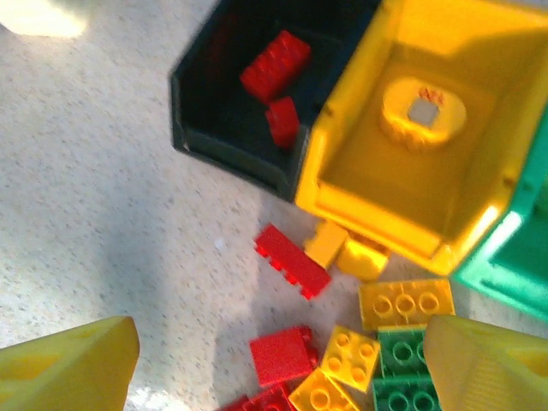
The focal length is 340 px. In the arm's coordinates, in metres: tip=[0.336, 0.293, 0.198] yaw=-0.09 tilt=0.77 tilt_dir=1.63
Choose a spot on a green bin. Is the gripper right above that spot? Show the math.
Green bin: at (514, 266)
Going straight down, the gripper lands at: (314, 320)
Error right in the picture ≈ 0.130 m
Error up in the picture ≈ 0.032 m
Picture right, in the arm's axes = (cos(yaw), sin(yaw)) = (cos(-0.09), sin(-0.09)) = (0.996, -0.090)
Picture up, in the arm's axes = (-sin(yaw), cos(yaw)) = (0.090, 0.996)
Move = error right × picture right + error up × picture up = 0.130 × (0.996, -0.090) + 0.032 × (0.090, 0.996) = (0.132, 0.020) m
Target = tip + move = (0.336, 0.293) + (0.132, 0.020) = (0.468, 0.313) m
Length of the move = √(0.132² + 0.020²) = 0.134 m
Lined up (within 0.02 m)? 0.134 ≥ 0.02, so no
